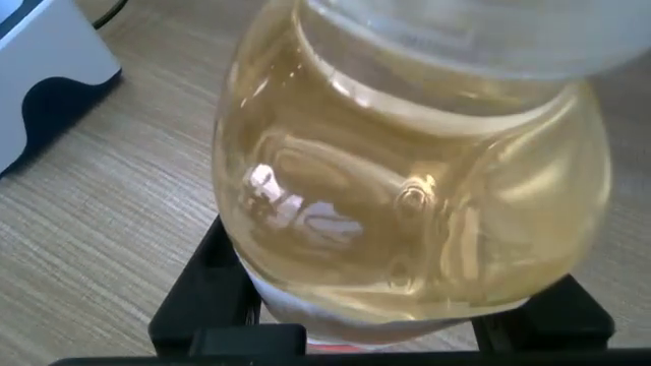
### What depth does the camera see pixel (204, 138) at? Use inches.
~8.8 inches

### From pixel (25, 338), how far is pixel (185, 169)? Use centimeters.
~11.2 centimeters

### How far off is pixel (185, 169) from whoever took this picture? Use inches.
~8.3 inches

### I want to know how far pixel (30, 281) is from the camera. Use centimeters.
~17.4 centimeters

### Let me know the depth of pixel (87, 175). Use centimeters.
~20.8 centimeters

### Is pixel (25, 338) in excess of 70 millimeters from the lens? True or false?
true

